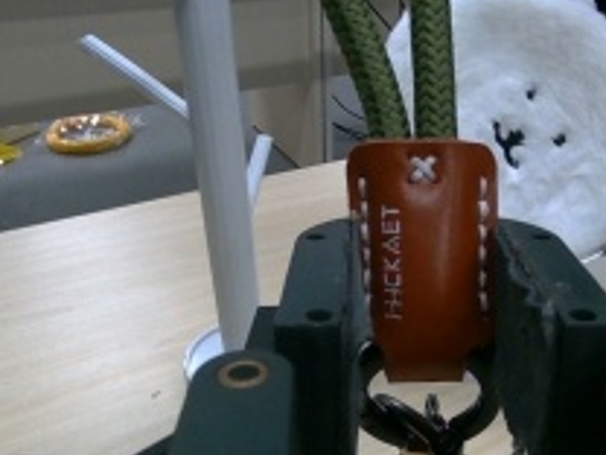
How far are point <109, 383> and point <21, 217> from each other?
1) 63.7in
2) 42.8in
1
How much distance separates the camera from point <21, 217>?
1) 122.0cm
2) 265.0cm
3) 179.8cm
3
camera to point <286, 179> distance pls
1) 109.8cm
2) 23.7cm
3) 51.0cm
3
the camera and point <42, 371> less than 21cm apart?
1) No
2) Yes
1
